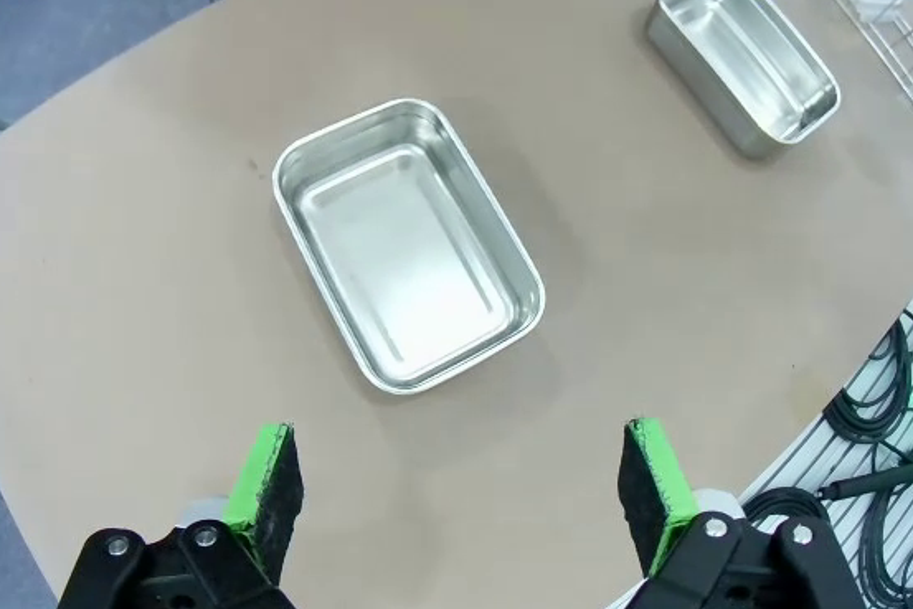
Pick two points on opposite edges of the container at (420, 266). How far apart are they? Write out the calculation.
Physical span ≈ 18.8 cm
Edge pixels: (343, 121), (471, 363)
Span in pixels = √((471 - 343)² + (363 - 121)²) = 274 px
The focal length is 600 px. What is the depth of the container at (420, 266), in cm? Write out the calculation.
Depth = focal length × physical span / span in pixels = 600 × 18.8 / 274 = 41.2 cm
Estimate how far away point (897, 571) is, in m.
0.518
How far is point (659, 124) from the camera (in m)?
0.476
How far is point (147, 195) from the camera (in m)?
0.424
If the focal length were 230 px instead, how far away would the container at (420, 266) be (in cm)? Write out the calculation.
Depth = focal length × physical span / span in pixels = 230 × 18.8 / 274 = 15.8 cm
